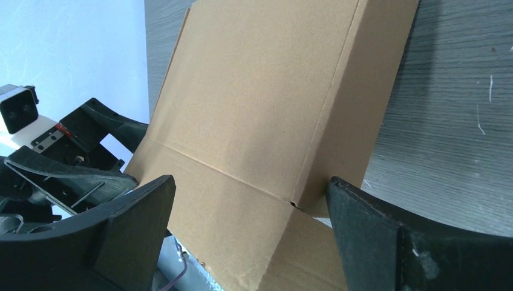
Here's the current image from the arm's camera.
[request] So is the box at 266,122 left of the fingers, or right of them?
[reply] right
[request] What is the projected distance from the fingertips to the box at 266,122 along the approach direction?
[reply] 41 mm
